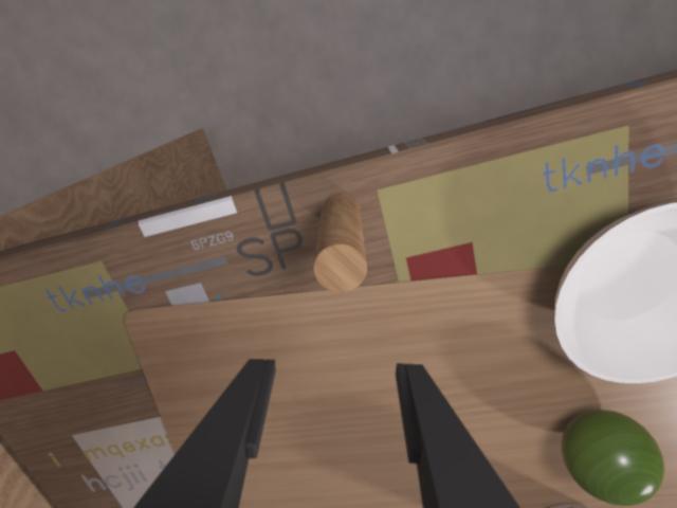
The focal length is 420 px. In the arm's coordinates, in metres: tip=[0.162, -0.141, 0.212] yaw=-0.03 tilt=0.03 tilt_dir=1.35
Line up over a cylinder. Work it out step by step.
Cylinder: pixel (340, 245)
Spot straight below the gripper: (339, 189)
Gap right in the image ~ 0.001 m
Gap up in the image ~ -0.002 m
Image right, in the arm's axes = (cos(yaw), sin(yaw)) = (cos(-0.03), sin(-0.03)) = (1.000, -0.030)
Image up, in the arm's axes = (-sin(yaw), cos(yaw)) = (0.030, 1.000)
Move = gap right * image right + gap up * image up = 0.001 * (1.000, -0.030) + (-0.002) * (0.030, 1.000) = (0.001, -0.002) m
Target = tip + move = (0.162, -0.141) + (0.001, -0.002) = (0.163, -0.143) m
Length of the move = sqrt(0.001**2 + (-0.002)**2) = 0.002 m
Lined up before moving (within 0.02 m)? 0.002 < 0.02, so yes
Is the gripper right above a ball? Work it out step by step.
Ball: pixel (613, 457)
Spot straight below the gripper: (339, 189)
Gap right in the image ~ 0.198 m
Gap up in the image ~ -0.173 m
Image right, in the arm's axes = (cos(yaw), sin(yaw)) = (cos(-0.03), sin(-0.03)) = (1.000, -0.030)
Image up, in the arm's axes = (-sin(yaw), cos(yaw)) = (0.030, 1.000)
Move = gap right * image right + gap up * image up = 0.198 * (1.000, -0.030) + (-0.173) * (0.030, 1.000) = (0.193, -0.179) m
Target = tip + move = (0.162, -0.141) + (0.193, -0.179) = (0.355, -0.320) m
Length of the move = sqrt(0.193**2 + (-0.179)**2) = 0.263 m
Lined up (within 0.02 m)? 0.263 >= 0.02, so no
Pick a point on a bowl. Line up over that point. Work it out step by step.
Bowl: pixel (623, 300)
Spot straight below the gripper: (339, 189)
Gap right in the image ~ 0.206 m
Gap up in the image ~ -0.074 m
Image right, in the arm's axes = (cos(yaw), sin(yaw)) = (cos(-0.03), sin(-0.03)) = (1.000, -0.030)
Image up, in the arm's axes = (-sin(yaw), cos(yaw)) = (0.030, 1.000)
Move = gap right * image right + gap up * image up = 0.206 * (1.000, -0.030) + (-0.074) * (0.030, 1.000) = (0.204, -0.080) m
Target = tip + move = (0.162, -0.141) + (0.204, -0.080) = (0.366, -0.221) m
Length of the move = sqrt(0.204**2 + (-0.080)**2) = 0.219 m
Lined up before moving (within 0.02 m)? 0.219 >= 0.02, so no
